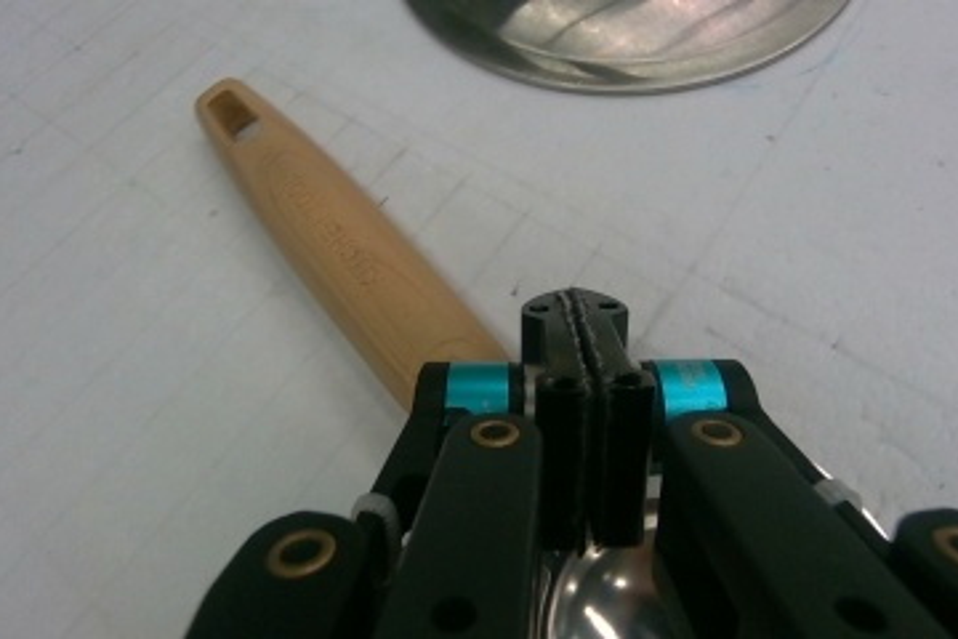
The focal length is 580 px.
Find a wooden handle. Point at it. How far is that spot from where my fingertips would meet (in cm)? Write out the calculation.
Where the fingertips would meet: at (553, 352), depth ≈ 11.2 cm
Wooden handle: at (392, 304), depth ≈ 12.3 cm
Ahead = object depth - fingertip depth = 12.3 - 11.2 = 1.1 cm
Right of the fingertips ≈ -3.3 cm
Down from the fingertips ≈ -0.9 cm
Straight-line distance = sqrt(ahead^2 + right^2 + down^2) = sqrt(1.1^2 + (-3.3)^2 + (-0.9)^2) = 3.6 cm
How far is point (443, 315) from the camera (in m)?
0.11
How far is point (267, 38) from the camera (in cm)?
17.4
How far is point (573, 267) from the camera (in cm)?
13.3
